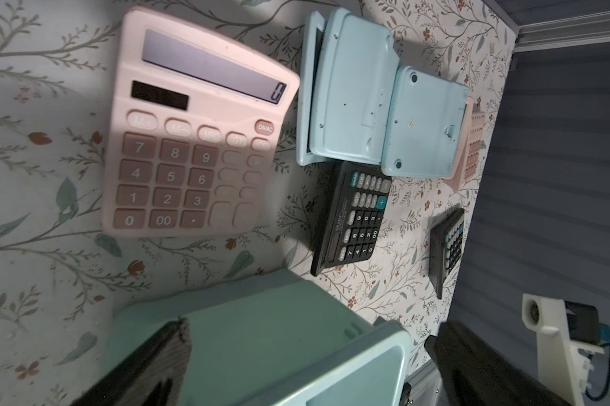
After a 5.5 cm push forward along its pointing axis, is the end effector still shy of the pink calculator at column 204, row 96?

yep

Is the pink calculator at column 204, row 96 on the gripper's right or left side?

left

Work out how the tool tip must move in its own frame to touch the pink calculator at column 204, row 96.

7.4 cm to the left, 5.6 cm up and 13.0 cm forward

